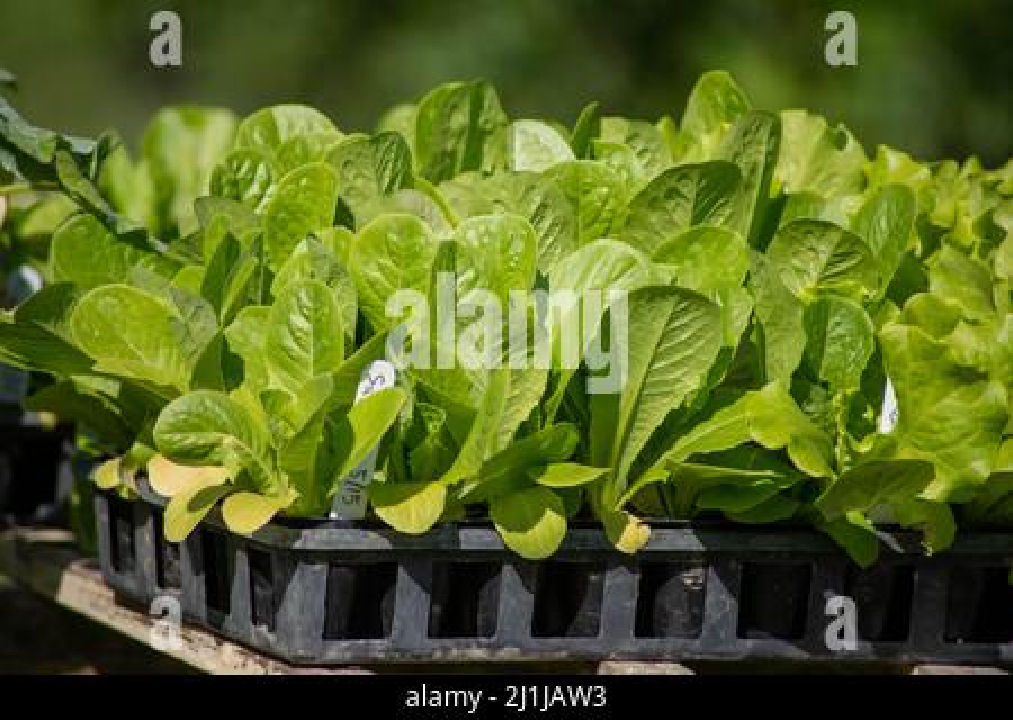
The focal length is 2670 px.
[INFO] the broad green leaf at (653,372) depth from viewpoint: 1080 mm
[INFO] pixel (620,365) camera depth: 1078 mm
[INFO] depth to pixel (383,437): 1084 mm
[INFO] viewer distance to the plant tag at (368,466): 1070 mm
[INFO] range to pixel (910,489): 1087 mm
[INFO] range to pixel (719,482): 1096 mm
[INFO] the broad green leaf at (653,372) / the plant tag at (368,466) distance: 122 mm
